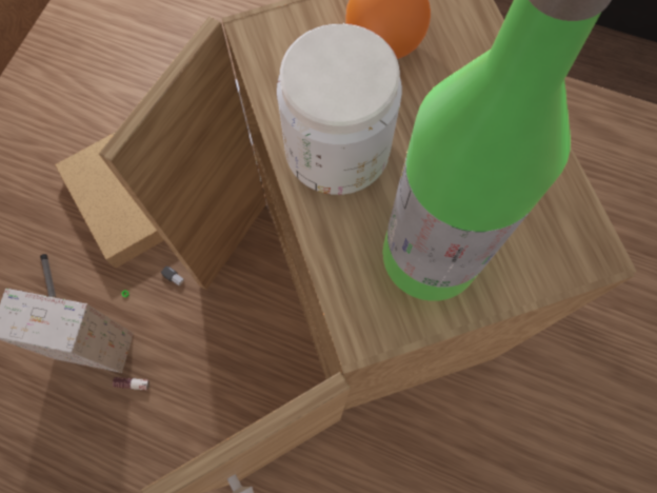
**Question:** How distant is the box near 61,330 from the spot at 318,358? A rough figure will do.
**Answer:** 35 cm.

**Question:** From the camera, how far is the box near 61,330? A rough figure will do.
**Answer:** 70 cm.

**Question:** How far does the camera sit from the bottle near 498,125? A rough figure will do.
**Answer:** 26 cm.

**Question:** Is the spot at 241,227 at a shallower depth than the jar near 338,106? Answer yes or no.
**Answer:** No.

**Question:** Is the spot at 5,123 more distant from the camera than 200 cm? Answer yes or no.
**Answer:** No.

